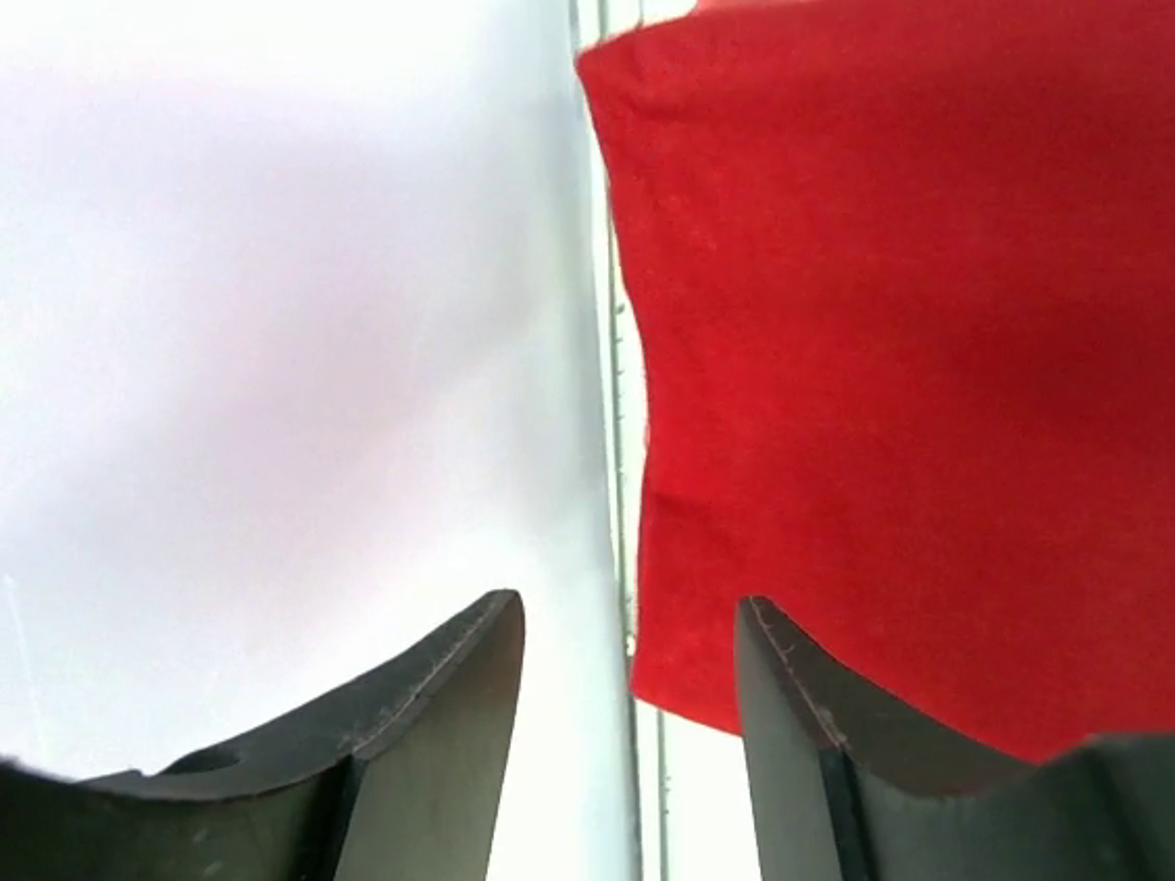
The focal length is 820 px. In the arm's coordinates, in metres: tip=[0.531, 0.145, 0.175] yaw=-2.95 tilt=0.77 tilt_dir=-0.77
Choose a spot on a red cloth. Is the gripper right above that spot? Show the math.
Red cloth: pixel (980, 265)
Spot straight below the gripper: (819, 484)
Error right in the picture: about 0.041 m
Error up in the picture: about 0.062 m
Picture right, in the arm's axes = (cos(yaw), sin(yaw)) = (cos(-2.95), sin(-2.95)) = (-0.982, -0.190)
Picture up, in the arm's axes = (-sin(yaw), cos(yaw)) = (0.190, -0.982)
Move = error right * picture right + error up * picture up = 0.041 * (-0.982, -0.190) + 0.062 * (0.190, -0.982) = (-0.028, -0.069) m
Goal = tip + move = (0.531, 0.145) + (-0.028, -0.069) = (0.503, 0.076) m
Distance to move = sqrt((-0.028)^2 + (-0.069)^2) = 0.074 m
Lined up (within 0.02 m)? 0.074 >= 0.02, so no
